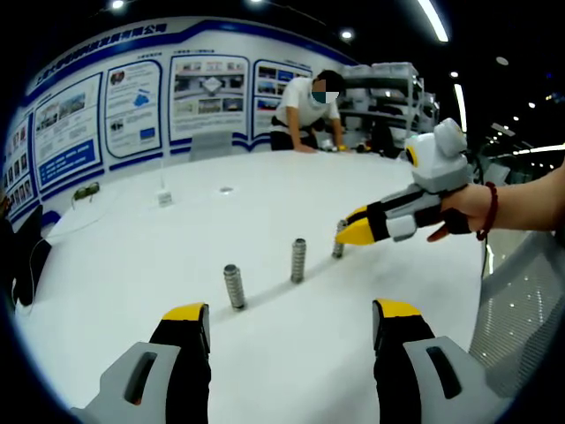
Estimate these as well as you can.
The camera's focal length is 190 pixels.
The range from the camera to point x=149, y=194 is 47.4 centimetres.
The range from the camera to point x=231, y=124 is 199.8 centimetres.
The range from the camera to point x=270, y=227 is 33.4 centimetres.
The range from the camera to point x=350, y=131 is 221.8 centimetres.
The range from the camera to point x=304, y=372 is 11.9 centimetres.
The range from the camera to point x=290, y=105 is 119.2 centimetres.
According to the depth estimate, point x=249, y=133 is 219.0 centimetres from the camera.
